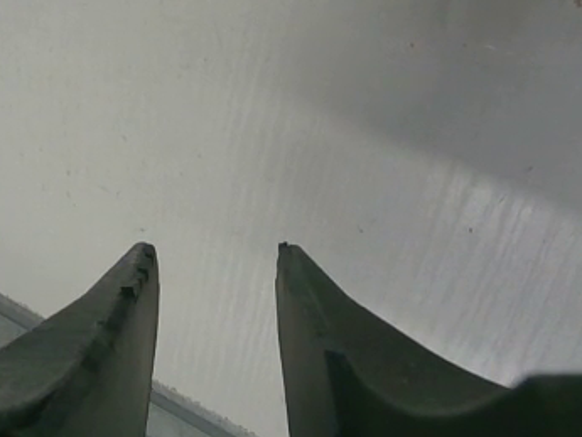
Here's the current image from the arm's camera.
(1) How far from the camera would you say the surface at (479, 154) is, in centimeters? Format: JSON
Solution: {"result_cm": 18.0}
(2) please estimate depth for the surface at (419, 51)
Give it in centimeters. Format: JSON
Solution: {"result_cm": 17.5}
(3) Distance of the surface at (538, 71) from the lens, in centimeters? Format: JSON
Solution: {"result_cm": 16.6}
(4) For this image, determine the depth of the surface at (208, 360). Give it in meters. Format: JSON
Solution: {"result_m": 0.257}
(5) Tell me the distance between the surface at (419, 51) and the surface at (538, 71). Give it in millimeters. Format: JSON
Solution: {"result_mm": 30}
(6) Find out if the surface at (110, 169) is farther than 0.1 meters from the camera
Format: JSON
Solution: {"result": true}
